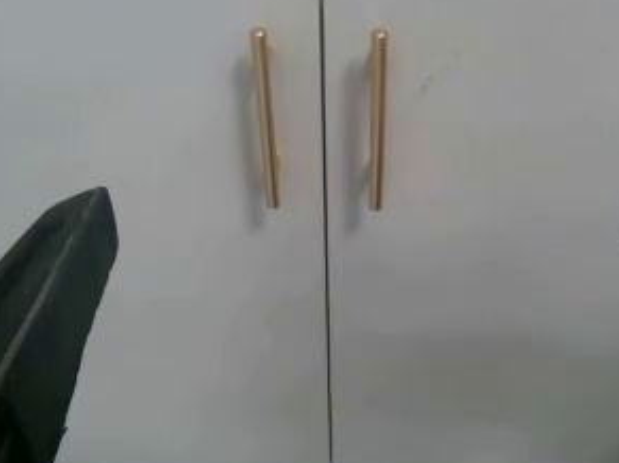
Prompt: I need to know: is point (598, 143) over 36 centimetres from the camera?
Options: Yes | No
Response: Yes

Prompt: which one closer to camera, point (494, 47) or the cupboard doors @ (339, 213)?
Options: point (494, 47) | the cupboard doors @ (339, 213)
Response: point (494, 47)

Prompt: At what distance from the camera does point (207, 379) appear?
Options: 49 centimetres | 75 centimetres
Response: 75 centimetres

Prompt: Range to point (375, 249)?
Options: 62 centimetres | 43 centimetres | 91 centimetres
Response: 62 centimetres

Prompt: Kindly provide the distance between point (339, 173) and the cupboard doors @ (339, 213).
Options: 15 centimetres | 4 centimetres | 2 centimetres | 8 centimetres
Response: 4 centimetres

